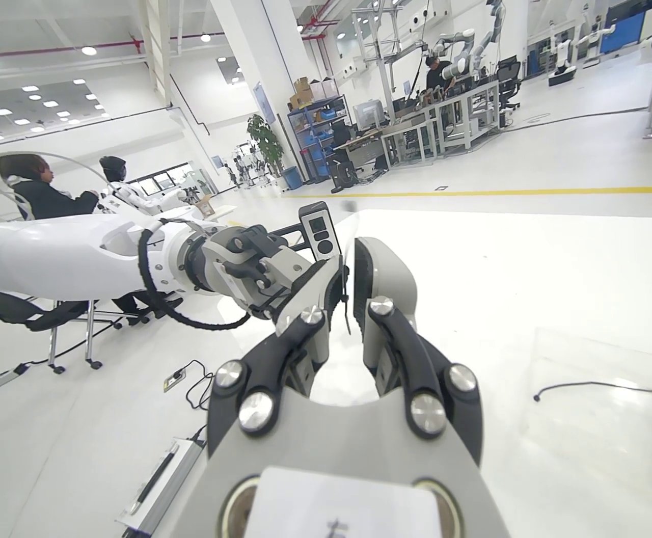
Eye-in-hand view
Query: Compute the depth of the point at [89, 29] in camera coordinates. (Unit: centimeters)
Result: about 432.4cm
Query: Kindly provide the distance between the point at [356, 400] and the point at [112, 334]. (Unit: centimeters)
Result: about 306.8cm
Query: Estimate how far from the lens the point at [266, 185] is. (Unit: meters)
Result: about 5.923m
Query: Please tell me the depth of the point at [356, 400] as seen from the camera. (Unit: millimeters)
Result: about 279mm
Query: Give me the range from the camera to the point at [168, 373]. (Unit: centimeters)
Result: about 146.1cm
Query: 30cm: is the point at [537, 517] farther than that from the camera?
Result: no
